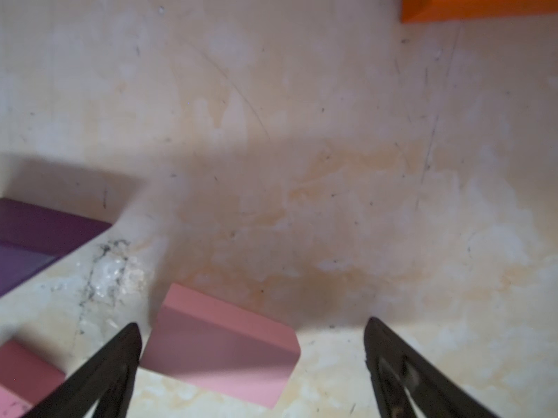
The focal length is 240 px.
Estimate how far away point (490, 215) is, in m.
0.113
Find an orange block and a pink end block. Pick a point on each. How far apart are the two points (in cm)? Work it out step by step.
Orange block: pixel (427, 15), depth ≈ 8.6 cm
Pink end block: pixel (213, 346), depth ≈ 9.2 cm
Gap across the image ≈ 14.1 cm
Depth gap = 9.2 − 8.6 = 0.6 cm
Straight-line distance = √(gap across the image² + depth gap²) = √(14.1² + 0.6²) = 14.1 cm
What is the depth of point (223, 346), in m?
0.093
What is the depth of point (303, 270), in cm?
10.8
